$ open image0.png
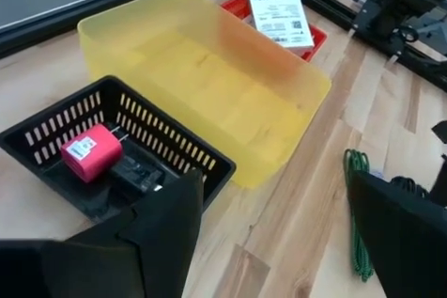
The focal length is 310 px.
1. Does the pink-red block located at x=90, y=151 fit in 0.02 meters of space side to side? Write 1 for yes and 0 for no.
0
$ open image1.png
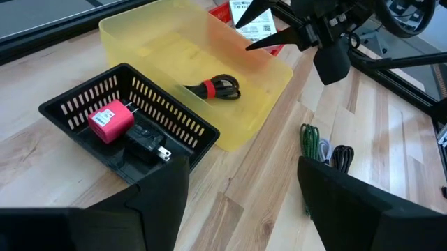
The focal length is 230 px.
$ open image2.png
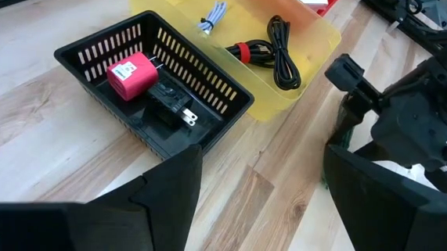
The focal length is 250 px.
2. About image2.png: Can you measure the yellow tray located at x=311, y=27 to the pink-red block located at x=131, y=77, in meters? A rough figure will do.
Straight line: 0.28 meters.
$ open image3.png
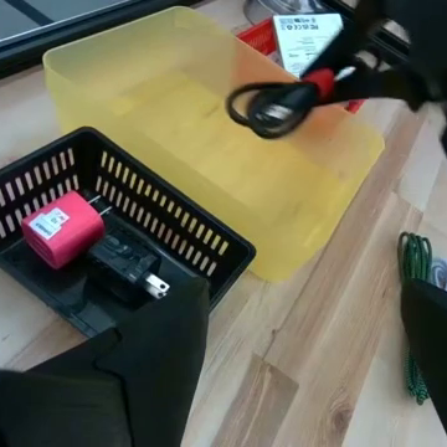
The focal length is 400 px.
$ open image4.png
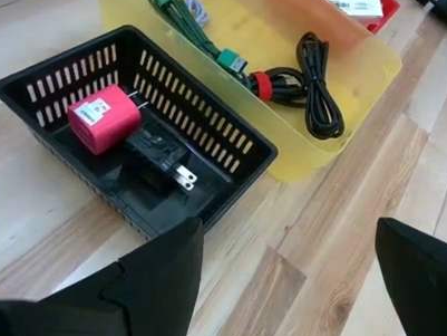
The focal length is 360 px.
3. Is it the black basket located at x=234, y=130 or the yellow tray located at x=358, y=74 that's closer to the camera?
That would be the black basket.
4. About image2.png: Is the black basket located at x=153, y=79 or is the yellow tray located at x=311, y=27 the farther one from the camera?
It would be the yellow tray.
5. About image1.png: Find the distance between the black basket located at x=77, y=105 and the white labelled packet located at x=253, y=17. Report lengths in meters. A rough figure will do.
About 0.23 meters, straight-line.
